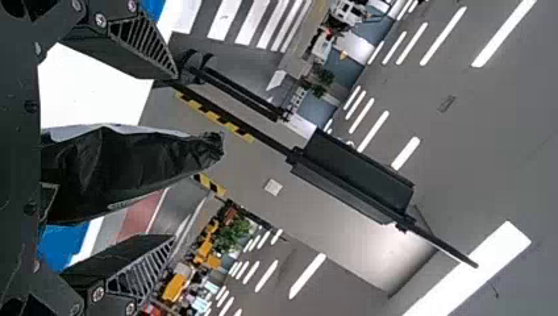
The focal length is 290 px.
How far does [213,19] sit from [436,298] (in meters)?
2.802

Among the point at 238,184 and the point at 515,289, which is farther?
the point at 238,184

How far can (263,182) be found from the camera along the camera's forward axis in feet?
8.152

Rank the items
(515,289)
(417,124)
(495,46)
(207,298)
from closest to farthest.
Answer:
1. (515,289)
2. (495,46)
3. (417,124)
4. (207,298)

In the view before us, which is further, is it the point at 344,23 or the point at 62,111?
the point at 344,23

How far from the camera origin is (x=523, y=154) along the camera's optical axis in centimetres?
215.8

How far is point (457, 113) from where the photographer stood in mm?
3374

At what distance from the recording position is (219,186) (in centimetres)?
257.9

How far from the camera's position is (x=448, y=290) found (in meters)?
2.094

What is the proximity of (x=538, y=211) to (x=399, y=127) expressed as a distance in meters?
3.295

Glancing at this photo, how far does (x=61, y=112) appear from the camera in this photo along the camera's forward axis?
0.394 m

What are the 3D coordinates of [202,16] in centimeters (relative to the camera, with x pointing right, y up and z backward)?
(-57.9, 104.4, -211.1)

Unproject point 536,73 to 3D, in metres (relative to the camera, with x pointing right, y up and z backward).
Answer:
(2.286, 0.744, -2.519)

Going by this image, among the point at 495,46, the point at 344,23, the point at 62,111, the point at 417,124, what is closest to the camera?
the point at 62,111

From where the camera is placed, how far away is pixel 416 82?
5430mm

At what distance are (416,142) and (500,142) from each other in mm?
1523

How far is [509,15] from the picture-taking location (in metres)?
3.508

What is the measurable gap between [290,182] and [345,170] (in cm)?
82.3

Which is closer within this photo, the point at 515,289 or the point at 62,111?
the point at 62,111

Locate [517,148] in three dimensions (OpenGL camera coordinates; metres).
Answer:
(1.890, 0.066, -2.241)

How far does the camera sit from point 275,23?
3952 millimetres

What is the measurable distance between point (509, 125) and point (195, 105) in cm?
271.2

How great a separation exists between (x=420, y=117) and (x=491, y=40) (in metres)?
1.282
